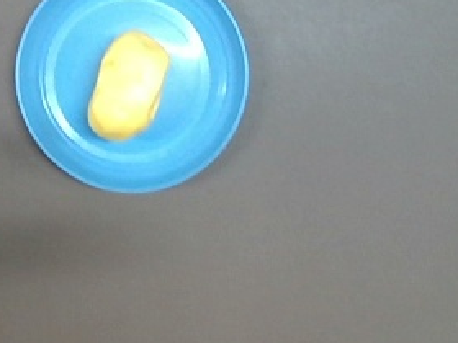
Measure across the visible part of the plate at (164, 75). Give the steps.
Real size ≈ 19.7 cm
Endpoints: (17, 75), (247, 75)
Size in pixels = 247 - 17 = 230 px
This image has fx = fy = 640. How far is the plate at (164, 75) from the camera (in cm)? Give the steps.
Distance from the camera = focal length * real size / size in pixels = 640 * 19.7 / 230 = 54.8 cm
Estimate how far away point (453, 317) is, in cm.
59.0
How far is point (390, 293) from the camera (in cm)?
58.7
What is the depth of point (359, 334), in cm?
59.2
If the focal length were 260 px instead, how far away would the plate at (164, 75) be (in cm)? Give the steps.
Distance from the camera = focal length * real size / size in pixels = 260 * 19.7 / 230 = 22.3 cm
